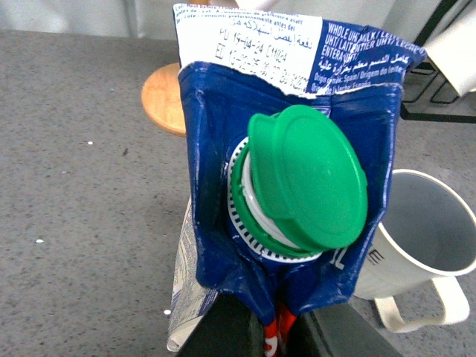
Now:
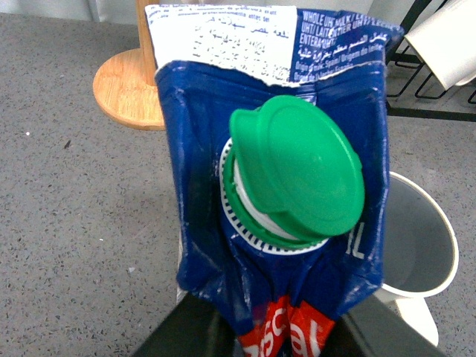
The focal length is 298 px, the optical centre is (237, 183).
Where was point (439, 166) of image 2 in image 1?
[455, 165]
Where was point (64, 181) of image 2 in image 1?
[127, 185]
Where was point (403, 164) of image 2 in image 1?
[422, 165]
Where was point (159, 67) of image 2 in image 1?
moved
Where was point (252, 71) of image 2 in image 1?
moved
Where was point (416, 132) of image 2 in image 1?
[432, 134]
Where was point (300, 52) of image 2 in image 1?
moved
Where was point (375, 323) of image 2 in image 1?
on the gripper
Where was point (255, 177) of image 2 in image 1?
moved
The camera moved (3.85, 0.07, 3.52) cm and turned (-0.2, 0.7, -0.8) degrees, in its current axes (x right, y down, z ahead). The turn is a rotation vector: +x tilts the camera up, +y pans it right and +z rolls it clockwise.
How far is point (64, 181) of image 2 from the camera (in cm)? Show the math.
In image 1: (127, 185)
Lens distortion: small
Corrected for the turn = (127, 185) rotated by (0.2, -0.7, 0.8) degrees = (123, 182)
Disparity in x = 123 - 64 = 59 px
Pixels from centre = 123 - 237 = -114 px
Depth = (focal length * move right - pixels from centre * move ahead) / disparity = (298 * 3.85 - (-114) * 3.52) / 59 = (1147.3 - (-401.28)) / 59 = 1548.58 / 59 = 26.2 cm
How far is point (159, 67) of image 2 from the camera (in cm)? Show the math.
In image 1: it moved, so can't triangulate
Depth by eye ≈ 6.4 cm
